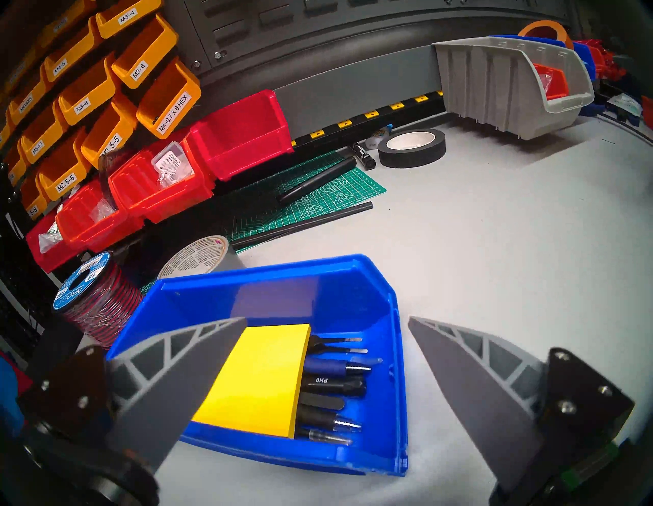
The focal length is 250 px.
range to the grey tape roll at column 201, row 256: 29.5 centimetres
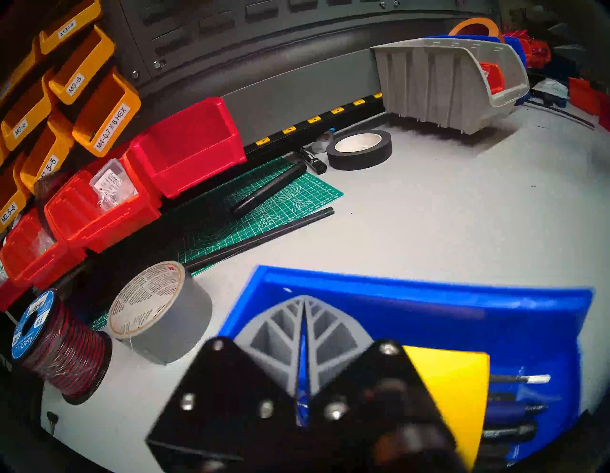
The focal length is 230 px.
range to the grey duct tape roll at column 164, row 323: 17.4 centimetres
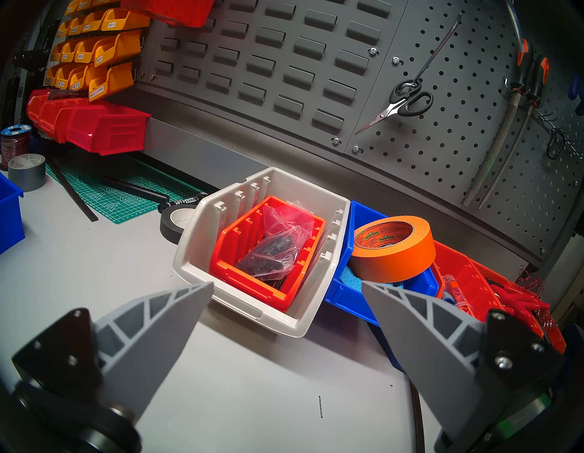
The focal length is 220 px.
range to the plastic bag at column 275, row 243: 30.5 centimetres
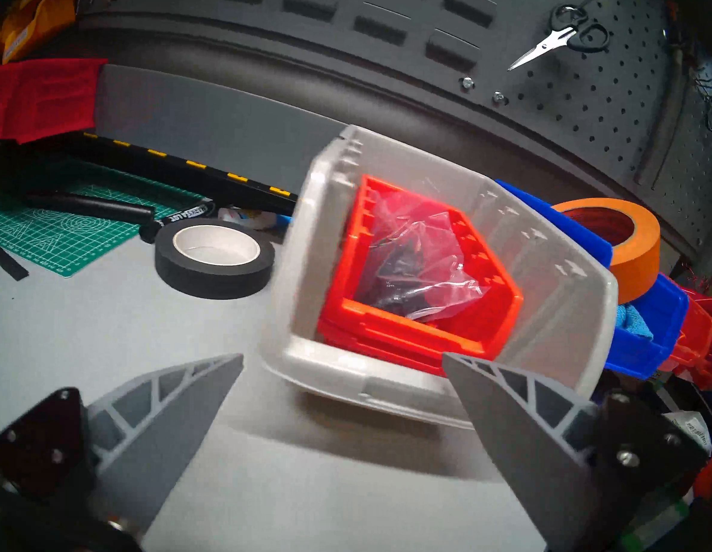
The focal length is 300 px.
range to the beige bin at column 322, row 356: 12.5 centimetres
